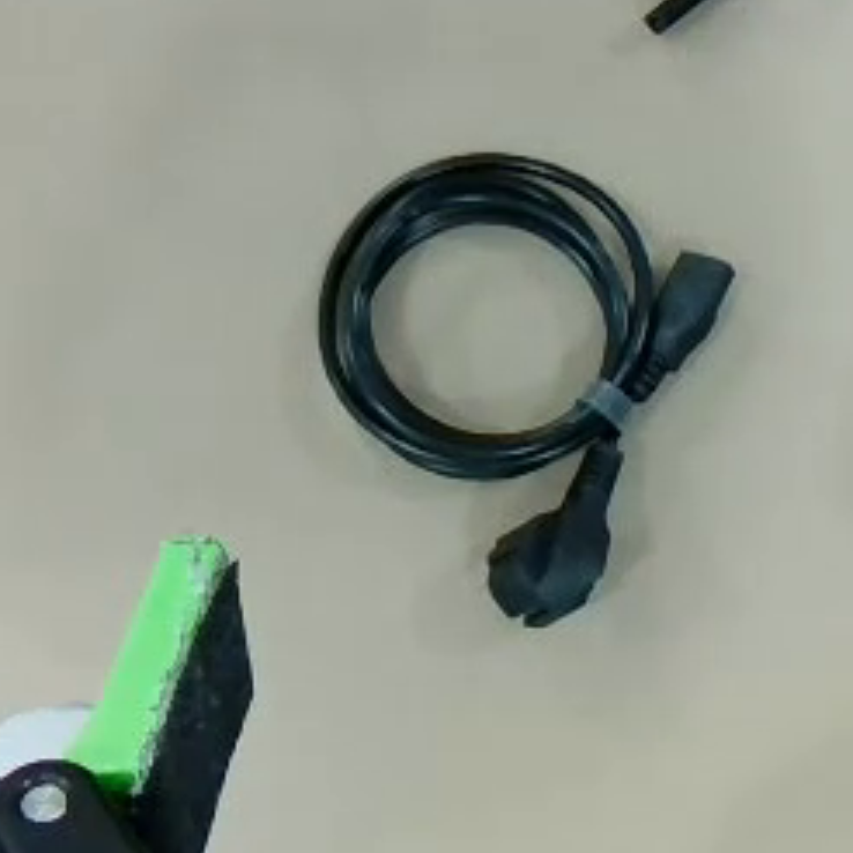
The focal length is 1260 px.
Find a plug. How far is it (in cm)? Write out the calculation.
Location: (698, 282)
Opposite edges: (657, 386), (707, 256)
Apparent size = sqrt((707 - 657)**2 + (386 - 256)**2) = 139 px
Real size ~ 5.2 cm
Depth = focal length * real size / apparent size = 1260 * 5.2 / 139 = 47.1 cm
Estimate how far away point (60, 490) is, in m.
0.47
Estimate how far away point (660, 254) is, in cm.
49.2
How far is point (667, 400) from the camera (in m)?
0.48
